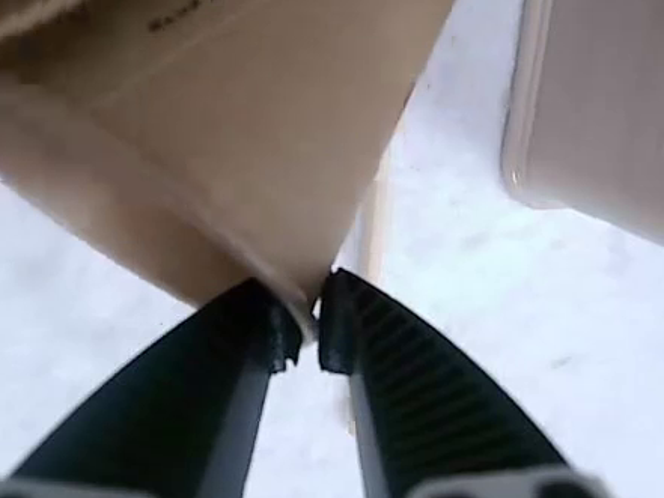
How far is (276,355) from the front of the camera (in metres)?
0.127

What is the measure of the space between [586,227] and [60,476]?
0.193 meters

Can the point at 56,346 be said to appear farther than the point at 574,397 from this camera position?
No

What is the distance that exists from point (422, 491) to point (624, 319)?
20.0 centimetres

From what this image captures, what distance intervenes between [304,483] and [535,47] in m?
0.150

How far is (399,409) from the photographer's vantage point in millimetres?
97

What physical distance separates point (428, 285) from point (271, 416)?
61 millimetres

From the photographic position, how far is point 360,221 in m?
0.196

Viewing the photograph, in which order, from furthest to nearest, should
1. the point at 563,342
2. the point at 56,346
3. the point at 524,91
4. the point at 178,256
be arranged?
the point at 563,342
the point at 524,91
the point at 56,346
the point at 178,256

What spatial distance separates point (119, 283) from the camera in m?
0.173

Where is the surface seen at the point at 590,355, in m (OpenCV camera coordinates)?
(0.095, 0.039, 0.252)

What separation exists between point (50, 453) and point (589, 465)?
235 millimetres

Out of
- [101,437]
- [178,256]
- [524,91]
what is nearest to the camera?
[101,437]

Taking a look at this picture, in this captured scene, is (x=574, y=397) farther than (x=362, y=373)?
Yes

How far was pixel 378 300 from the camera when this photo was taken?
0.412ft

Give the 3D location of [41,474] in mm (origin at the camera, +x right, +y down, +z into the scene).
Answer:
(-35, 27, 84)

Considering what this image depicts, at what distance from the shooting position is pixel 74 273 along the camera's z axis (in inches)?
6.58

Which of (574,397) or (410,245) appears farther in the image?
(574,397)

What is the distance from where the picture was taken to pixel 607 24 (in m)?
0.172

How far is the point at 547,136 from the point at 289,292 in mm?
106

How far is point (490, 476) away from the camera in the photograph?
8.3cm

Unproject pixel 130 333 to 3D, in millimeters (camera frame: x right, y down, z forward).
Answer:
(-52, 22, 178)

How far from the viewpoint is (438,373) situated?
104 millimetres
